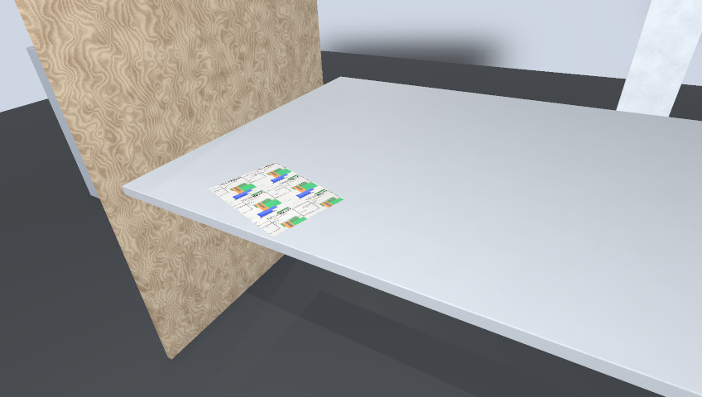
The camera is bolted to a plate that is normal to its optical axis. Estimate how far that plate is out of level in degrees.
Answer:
58 degrees.
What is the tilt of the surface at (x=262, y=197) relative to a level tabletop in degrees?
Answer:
0 degrees.
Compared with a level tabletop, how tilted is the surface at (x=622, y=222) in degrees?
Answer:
0 degrees.
